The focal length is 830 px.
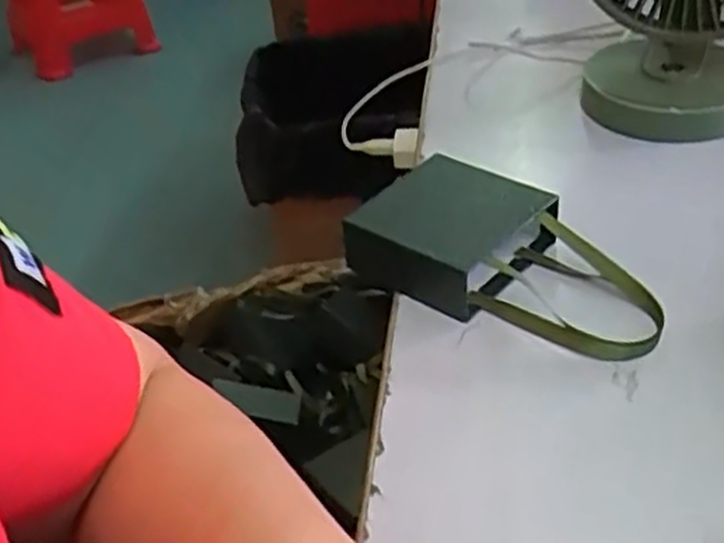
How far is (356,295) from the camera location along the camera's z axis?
0.955 m

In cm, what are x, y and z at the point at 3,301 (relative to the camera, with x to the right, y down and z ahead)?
(-11.6, 1.0, 27.0)

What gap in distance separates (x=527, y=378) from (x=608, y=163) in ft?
0.804

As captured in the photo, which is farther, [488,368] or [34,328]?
[488,368]

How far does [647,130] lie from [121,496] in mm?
435

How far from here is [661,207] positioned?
2.001ft

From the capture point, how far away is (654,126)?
572 mm

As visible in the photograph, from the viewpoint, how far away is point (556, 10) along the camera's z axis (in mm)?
764

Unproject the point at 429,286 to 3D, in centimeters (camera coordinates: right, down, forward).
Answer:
(3.6, 0.8, 44.7)

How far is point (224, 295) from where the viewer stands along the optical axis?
913mm

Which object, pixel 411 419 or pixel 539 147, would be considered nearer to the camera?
pixel 411 419

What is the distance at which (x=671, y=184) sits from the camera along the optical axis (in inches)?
23.52

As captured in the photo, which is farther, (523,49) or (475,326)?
(523,49)

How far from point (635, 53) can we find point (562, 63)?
0.179ft

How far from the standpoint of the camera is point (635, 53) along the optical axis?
62.4 cm

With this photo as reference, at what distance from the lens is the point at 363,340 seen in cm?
86.5

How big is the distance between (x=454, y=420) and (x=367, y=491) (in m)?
0.056

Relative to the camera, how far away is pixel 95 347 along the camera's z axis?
31.3 centimetres

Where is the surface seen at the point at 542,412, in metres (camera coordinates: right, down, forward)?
(0.087, 0.068, 0.398)

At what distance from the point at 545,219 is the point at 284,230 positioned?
3.508 ft

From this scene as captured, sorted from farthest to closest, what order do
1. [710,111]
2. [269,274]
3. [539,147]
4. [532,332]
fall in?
[269,274] > [539,147] > [710,111] > [532,332]

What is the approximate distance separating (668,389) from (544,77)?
0.319 m

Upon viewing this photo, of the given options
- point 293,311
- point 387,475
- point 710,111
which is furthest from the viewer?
point 293,311
